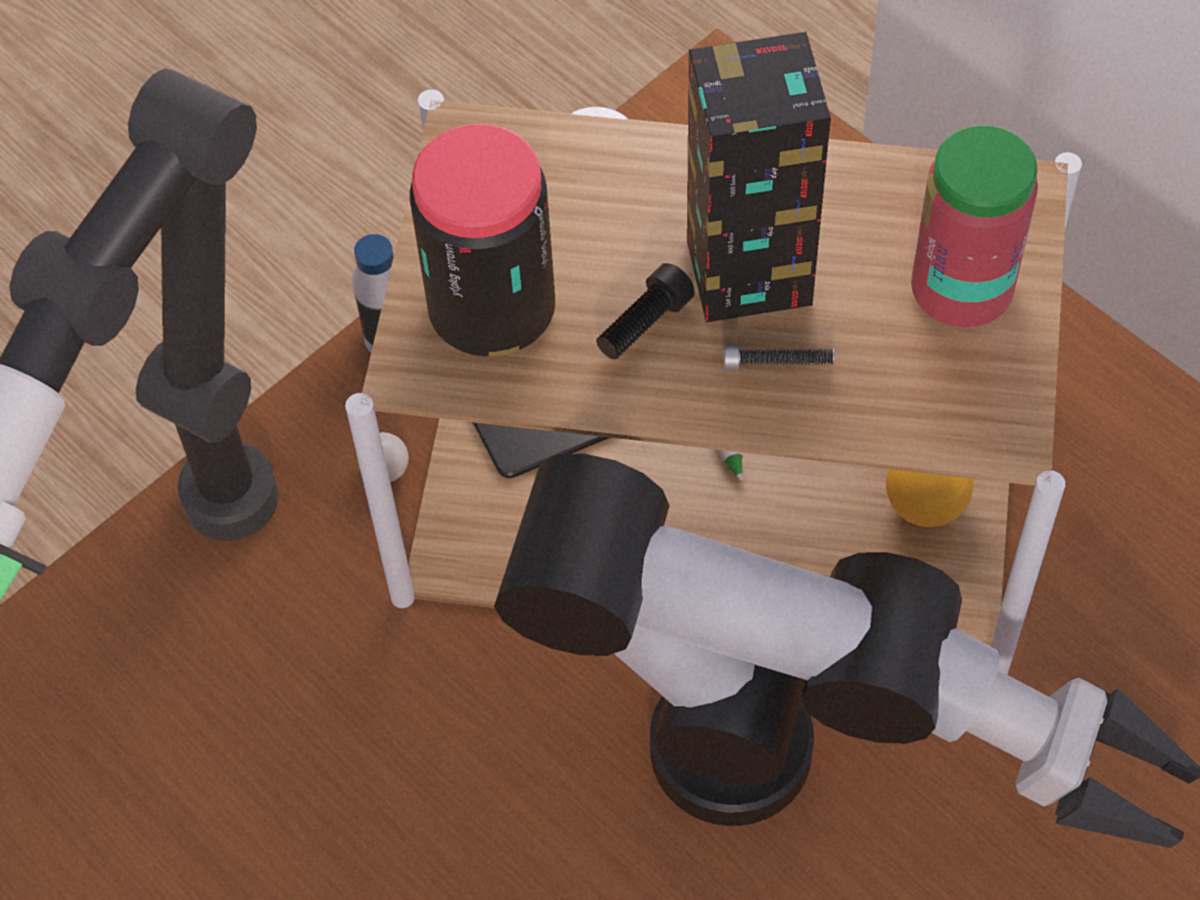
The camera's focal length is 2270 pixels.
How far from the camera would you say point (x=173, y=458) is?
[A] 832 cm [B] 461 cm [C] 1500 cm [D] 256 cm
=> D
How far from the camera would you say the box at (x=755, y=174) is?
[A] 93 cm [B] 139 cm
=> B
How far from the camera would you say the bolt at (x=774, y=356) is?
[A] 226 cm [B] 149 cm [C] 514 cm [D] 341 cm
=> B
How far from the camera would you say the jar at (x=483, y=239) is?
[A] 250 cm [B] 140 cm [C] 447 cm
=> B
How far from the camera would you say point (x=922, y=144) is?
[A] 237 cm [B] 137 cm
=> A
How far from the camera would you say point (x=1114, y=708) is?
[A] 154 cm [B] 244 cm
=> A
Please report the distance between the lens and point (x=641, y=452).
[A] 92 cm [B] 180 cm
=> B
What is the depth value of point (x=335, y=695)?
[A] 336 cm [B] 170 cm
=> B
